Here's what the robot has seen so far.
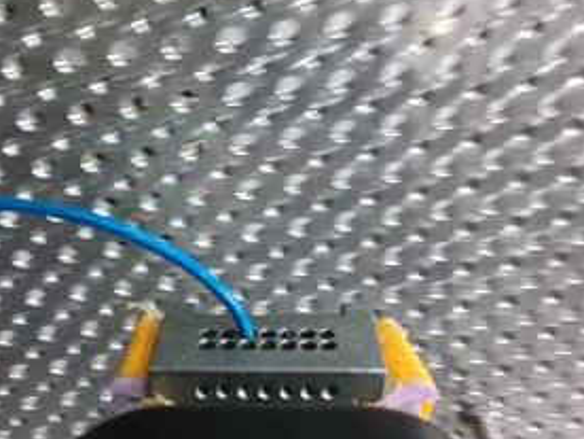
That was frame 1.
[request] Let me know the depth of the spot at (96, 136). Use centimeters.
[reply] 25.0 centimeters
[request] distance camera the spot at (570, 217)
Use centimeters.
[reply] 27.8 centimeters
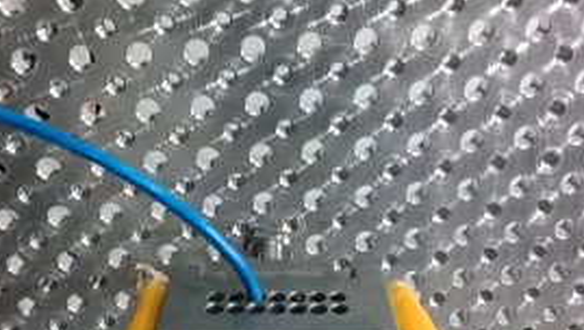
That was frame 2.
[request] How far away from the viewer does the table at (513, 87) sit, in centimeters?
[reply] 24.3 centimeters
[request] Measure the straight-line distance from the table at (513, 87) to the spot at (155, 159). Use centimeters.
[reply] 13.4 centimeters
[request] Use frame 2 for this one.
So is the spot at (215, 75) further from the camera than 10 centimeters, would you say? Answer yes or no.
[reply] Yes
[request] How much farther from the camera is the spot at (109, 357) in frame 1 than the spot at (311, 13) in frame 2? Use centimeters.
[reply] 7.0 centimeters
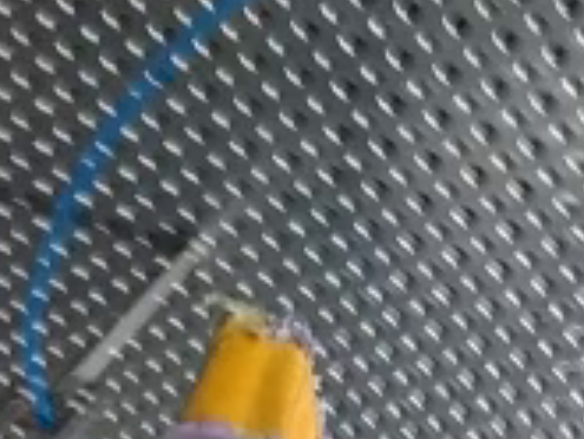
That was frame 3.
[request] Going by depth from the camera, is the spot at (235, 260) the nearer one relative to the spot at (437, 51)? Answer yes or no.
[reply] No
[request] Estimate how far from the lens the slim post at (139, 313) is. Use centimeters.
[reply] 45.9 centimeters
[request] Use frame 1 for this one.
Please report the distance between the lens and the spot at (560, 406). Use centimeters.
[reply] 32.7 centimeters
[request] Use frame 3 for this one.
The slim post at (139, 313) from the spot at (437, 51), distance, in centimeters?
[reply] 16.4 centimeters
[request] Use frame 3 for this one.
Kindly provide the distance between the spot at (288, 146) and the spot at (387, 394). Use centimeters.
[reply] 13.0 centimeters
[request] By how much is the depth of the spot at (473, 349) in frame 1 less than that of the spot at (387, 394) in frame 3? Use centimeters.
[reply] 20.0 centimeters
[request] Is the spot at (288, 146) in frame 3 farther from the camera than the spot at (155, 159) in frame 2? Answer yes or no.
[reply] Yes
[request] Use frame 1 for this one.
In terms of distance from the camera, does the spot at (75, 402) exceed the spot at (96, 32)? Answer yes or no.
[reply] Yes
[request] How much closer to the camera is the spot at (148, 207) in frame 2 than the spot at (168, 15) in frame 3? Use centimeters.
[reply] 20.0 centimeters
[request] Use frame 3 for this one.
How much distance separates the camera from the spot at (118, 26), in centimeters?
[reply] 46.6 centimeters
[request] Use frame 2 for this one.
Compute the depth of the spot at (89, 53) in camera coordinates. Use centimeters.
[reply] 22.9 centimeters
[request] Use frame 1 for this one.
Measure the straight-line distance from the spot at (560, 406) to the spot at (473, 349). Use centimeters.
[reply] 6.3 centimeters
